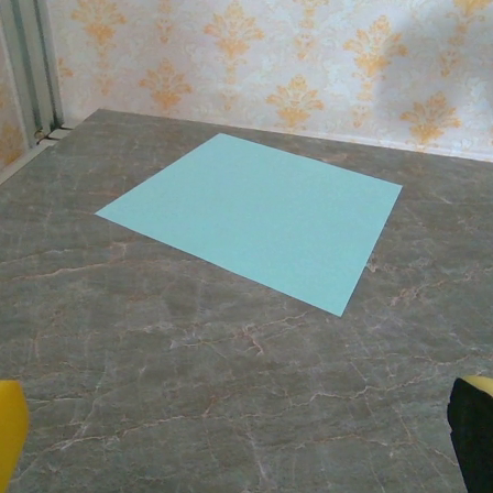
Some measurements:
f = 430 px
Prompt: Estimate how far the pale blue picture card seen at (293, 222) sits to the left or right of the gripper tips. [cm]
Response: Right 4.7 centimetres.

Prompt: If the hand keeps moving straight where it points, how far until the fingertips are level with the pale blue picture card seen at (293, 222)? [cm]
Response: ~24.7 centimetres.

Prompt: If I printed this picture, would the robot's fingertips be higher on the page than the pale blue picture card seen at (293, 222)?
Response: No.

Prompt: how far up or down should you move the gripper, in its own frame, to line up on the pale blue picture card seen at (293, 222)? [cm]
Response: Down 6.4 centimetres.

